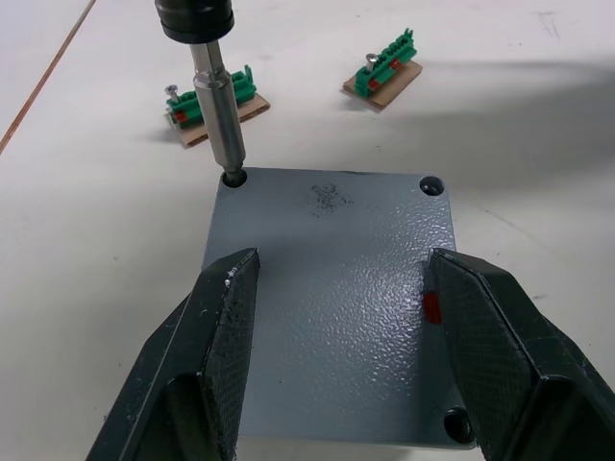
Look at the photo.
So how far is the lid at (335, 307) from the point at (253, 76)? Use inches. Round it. 7 inches.
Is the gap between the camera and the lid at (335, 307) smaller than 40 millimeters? No.
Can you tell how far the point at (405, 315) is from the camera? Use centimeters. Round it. 10 centimeters.
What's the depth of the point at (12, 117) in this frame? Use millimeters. 216 millimeters.
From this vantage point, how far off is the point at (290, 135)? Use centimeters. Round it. 21 centimeters.
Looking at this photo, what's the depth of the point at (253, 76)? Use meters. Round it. 0.23 meters.
